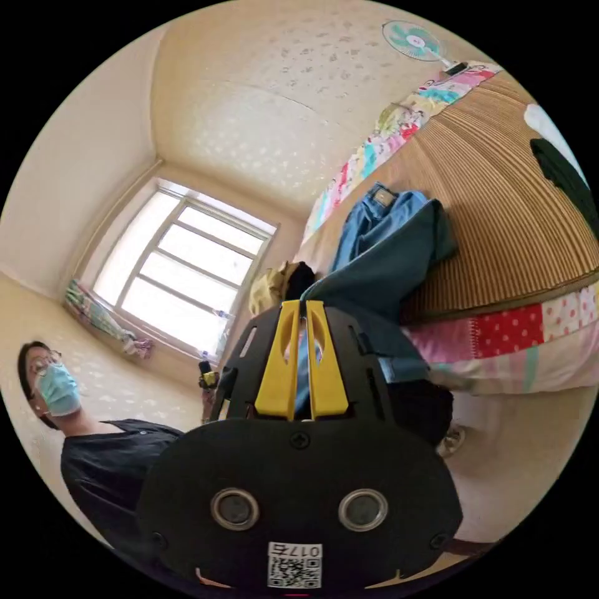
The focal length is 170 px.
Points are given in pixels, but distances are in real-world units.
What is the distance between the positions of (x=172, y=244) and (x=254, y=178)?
124.0cm

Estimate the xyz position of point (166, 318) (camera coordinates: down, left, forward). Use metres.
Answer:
(0.138, 1.416, 1.548)

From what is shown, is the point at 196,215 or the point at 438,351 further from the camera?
the point at 196,215

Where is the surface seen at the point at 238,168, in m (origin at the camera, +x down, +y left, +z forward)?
(-1.559, 0.691, 1.553)

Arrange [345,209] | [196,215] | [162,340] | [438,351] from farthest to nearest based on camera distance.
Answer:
[196,215] > [162,340] > [345,209] > [438,351]

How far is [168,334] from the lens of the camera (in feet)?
4.902

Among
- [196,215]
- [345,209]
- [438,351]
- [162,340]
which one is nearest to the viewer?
[438,351]

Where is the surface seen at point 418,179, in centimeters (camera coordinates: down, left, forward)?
(-36.8, -35.2, 35.8)

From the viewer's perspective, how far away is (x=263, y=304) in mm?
780

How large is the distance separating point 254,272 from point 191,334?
0.935 m

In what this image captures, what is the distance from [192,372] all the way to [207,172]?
233.4 centimetres

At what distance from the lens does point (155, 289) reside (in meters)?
1.547

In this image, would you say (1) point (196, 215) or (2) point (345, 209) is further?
(1) point (196, 215)

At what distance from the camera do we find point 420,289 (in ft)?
0.879

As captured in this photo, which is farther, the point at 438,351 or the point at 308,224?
the point at 308,224

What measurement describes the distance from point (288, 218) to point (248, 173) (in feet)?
2.425

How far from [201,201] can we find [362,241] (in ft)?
7.554

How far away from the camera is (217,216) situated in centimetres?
194.1

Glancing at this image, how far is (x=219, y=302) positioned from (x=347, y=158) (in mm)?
1887

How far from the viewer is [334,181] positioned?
1.306 meters

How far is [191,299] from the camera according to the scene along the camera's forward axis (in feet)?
5.498

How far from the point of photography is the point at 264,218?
1927mm

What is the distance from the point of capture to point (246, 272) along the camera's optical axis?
195.8 centimetres
